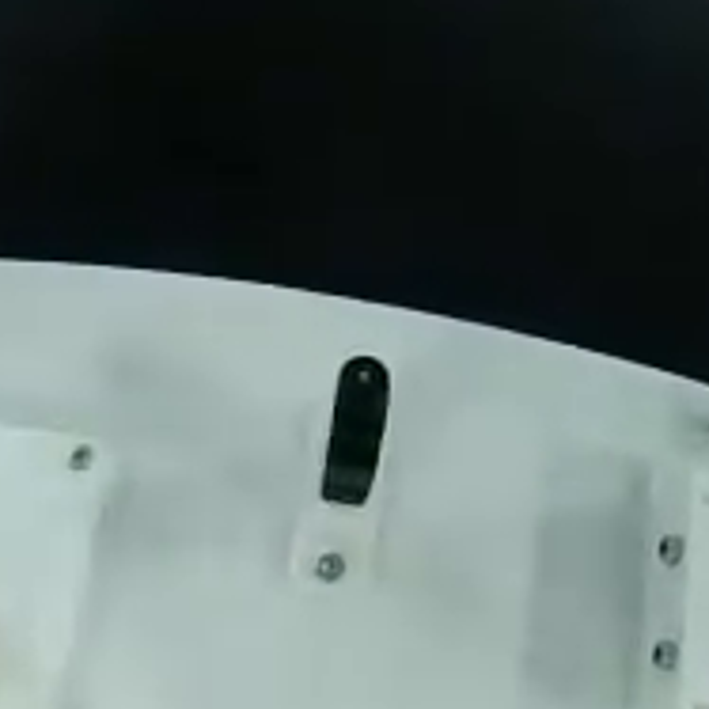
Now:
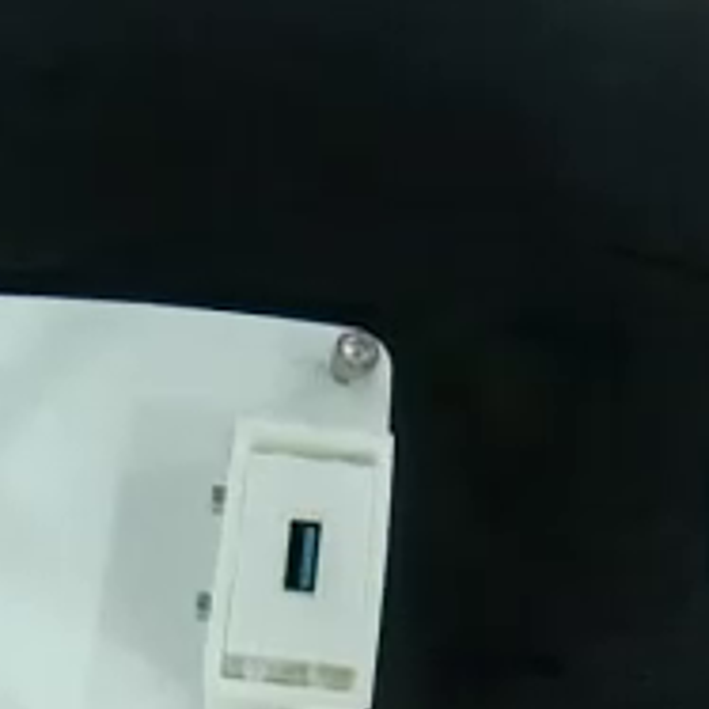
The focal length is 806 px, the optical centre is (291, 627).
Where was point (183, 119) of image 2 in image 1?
[523, 151]
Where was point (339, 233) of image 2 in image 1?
[687, 291]
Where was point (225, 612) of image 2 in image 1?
[692, 661]
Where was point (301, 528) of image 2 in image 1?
out of view
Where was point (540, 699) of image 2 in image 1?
out of view
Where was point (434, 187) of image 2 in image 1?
out of view
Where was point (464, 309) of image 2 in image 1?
out of view
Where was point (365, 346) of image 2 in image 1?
out of view
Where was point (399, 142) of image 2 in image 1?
out of view
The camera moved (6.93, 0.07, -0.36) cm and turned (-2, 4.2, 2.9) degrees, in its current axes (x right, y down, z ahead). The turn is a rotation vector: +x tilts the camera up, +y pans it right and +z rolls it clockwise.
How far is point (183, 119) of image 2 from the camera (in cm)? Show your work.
In image 1: (523, 151)
Lens distortion: too large to triangulate
Depth by eye ≈ 17.9 cm
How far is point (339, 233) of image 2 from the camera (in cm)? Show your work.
In image 1: (687, 291)
Lens distortion: too large to triangulate
Depth by eye ≈ 17.5 cm
